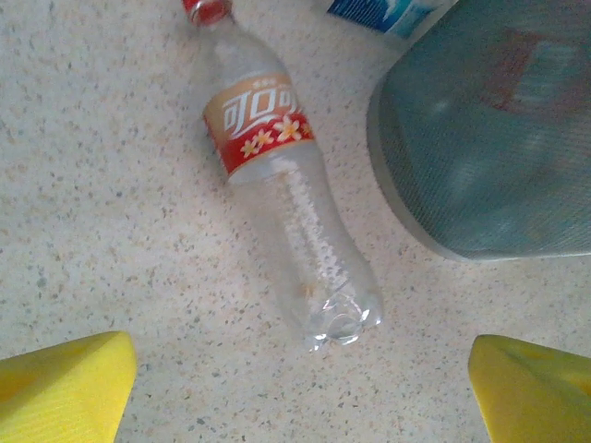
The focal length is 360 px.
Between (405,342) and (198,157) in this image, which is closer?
(198,157)

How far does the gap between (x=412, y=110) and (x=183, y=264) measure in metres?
0.20

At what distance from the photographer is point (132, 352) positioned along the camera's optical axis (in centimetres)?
9.4

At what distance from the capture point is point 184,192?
235 mm

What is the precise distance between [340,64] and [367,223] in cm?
14.7

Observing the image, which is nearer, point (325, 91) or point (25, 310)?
point (25, 310)

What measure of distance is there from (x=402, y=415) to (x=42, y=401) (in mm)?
270

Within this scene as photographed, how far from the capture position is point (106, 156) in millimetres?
219

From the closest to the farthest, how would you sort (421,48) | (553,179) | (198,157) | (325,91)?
1. (553,179)
2. (198,157)
3. (421,48)
4. (325,91)

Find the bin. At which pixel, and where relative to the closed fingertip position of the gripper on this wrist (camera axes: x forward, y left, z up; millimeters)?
[488, 137], offset (131, -120, 86)

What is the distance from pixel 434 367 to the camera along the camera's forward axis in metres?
0.29

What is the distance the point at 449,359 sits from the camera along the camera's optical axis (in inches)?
11.96

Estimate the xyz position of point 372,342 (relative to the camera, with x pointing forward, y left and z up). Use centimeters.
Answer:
(27.4, -5.9, -9.3)

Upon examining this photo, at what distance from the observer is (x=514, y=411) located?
75 millimetres

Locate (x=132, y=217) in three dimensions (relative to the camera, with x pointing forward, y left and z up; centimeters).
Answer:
(21.8, 9.9, 0.2)

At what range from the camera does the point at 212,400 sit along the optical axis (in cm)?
21.5

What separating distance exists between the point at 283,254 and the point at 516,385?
15.3 cm

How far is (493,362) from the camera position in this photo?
8.2 cm
